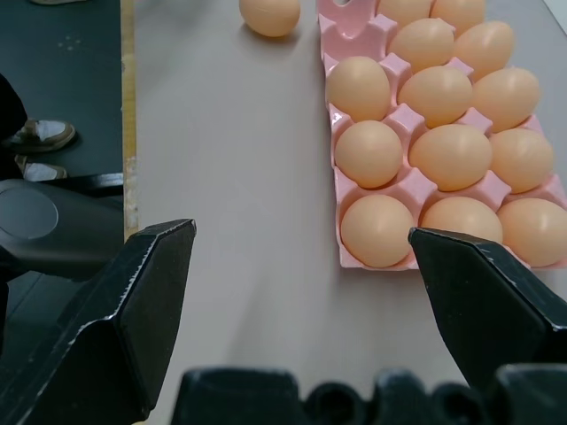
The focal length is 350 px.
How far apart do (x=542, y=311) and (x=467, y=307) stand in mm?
19

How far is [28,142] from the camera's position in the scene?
40.96 inches

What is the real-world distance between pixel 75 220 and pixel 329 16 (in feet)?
1.030

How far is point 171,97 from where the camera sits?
0.255 m

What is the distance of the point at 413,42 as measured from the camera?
0.235 metres

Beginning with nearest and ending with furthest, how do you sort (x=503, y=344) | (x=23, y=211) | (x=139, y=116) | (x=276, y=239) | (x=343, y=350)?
(x=503, y=344)
(x=343, y=350)
(x=276, y=239)
(x=139, y=116)
(x=23, y=211)

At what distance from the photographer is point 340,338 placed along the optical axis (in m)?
0.190

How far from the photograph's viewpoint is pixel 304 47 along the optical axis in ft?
0.936

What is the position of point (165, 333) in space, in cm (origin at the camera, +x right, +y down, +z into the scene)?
(-2.5, 2.7, 7.7)

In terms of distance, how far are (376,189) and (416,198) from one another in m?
0.023

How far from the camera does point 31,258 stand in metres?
0.331

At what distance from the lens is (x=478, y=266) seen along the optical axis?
72 millimetres

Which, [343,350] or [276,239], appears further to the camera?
[276,239]

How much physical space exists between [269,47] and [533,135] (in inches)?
7.73

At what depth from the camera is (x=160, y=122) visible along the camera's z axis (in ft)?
0.805

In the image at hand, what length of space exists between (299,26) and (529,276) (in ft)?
0.944

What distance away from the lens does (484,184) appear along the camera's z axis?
19.7 cm

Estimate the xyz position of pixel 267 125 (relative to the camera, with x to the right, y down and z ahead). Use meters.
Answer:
(-0.008, -0.062, 0.250)

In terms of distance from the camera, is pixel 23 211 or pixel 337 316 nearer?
pixel 337 316

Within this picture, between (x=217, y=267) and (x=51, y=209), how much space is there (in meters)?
0.243

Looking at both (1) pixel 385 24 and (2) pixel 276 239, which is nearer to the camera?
(2) pixel 276 239

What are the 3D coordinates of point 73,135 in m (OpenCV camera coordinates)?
(-0.650, -0.243, 1.093)

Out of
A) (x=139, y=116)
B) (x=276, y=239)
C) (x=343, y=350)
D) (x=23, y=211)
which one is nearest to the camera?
(x=343, y=350)
